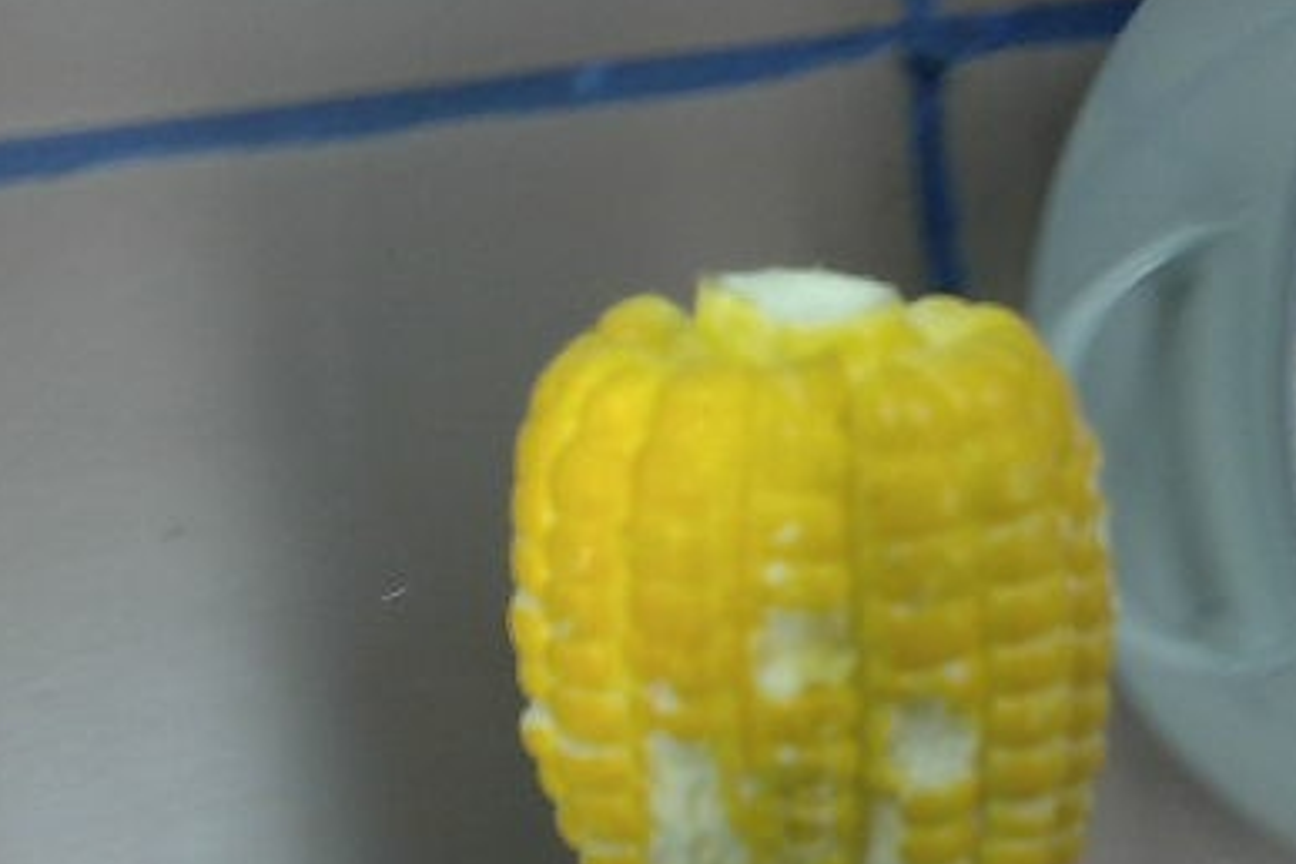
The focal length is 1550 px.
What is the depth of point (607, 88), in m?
0.357
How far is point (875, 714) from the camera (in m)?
0.114
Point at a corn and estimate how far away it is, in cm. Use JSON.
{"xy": [815, 557], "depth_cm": 11.0}
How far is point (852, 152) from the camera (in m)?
0.364
